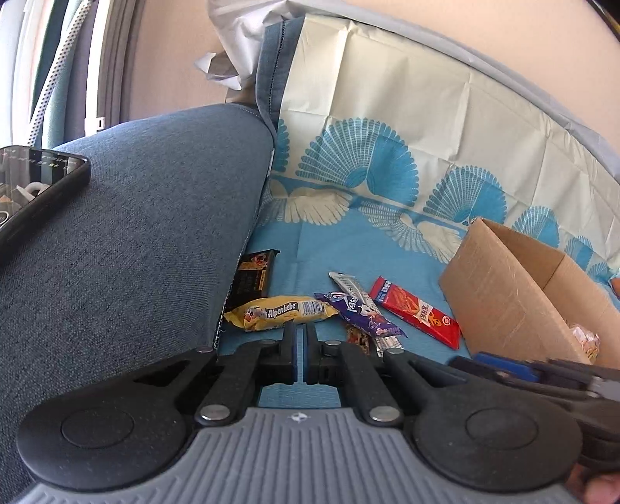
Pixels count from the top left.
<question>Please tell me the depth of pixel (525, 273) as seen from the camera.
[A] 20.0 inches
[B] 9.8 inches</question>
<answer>B</answer>
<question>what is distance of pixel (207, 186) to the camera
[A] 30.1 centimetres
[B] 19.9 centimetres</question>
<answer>B</answer>
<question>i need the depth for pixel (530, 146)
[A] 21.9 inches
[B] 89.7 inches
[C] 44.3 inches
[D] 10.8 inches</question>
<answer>A</answer>
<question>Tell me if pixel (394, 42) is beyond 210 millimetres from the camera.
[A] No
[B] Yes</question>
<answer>B</answer>
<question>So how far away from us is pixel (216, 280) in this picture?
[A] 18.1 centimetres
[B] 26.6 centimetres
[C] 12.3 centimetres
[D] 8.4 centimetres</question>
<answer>A</answer>
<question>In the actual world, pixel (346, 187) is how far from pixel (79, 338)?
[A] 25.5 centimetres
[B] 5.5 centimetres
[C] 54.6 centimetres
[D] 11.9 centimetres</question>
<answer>C</answer>
